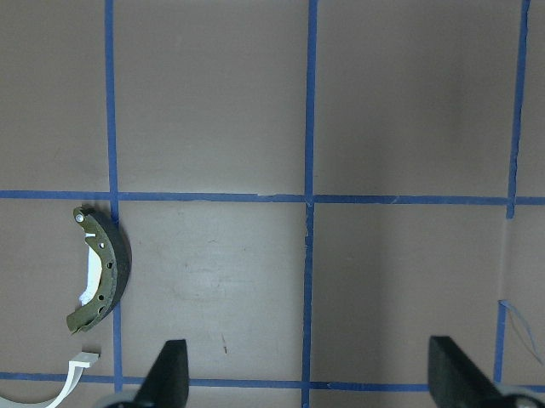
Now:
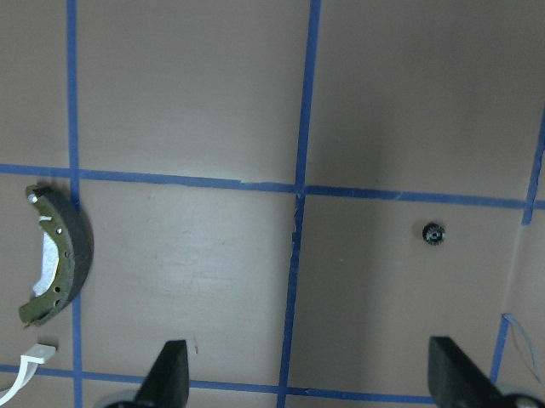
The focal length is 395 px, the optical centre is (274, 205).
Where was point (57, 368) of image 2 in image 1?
[100, 374]
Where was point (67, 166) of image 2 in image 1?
[108, 190]
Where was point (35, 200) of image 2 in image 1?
[81, 219]
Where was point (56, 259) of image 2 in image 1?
[100, 270]
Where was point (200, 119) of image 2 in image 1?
[221, 143]
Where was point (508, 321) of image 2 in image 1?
[505, 307]
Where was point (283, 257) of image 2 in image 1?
[298, 259]
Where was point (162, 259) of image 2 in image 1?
[191, 267]
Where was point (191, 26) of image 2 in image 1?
[210, 67]
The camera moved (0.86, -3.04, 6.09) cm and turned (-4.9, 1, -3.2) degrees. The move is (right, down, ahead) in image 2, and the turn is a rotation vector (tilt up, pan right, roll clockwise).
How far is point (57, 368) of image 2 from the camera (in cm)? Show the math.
Match in image 1: (100, 374)
Lens distortion: small
With the camera's turn undone = (100, 374) rotated by (4.9, -1, 3.2) degrees = (89, 327)
Shift in y = 327 − 368 = -41 px
Pixels from centre = 327 − 205 = 122 px
Depth = (focal length × move down − pixels from centre × move ahead) / shift = (395 × (-3.04) − 122 × 6.09) / (-41) = (-1200.8 − 742.98) / (-41) = -1943.78 / (-41) = 47.4 cm
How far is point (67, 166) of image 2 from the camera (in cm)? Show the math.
Match in image 1: (108, 190)
Lens distortion: small
With the camera's turn undone = (108, 190) rotated by (4.9, -1, 3.2) degrees = (101, 146)
Shift in x = 101 − 67 = 34 px
Pixels from centre = 101 − 274 = -173 px
Depth = (focal length × move right − pixels from centre × move ahead) / shift = (395 × 0.86 − (-173) × 6.09) / 34 = (339.7 − (-1053.57)) / 34 = 1393.27 / 34 = 41.0 cm
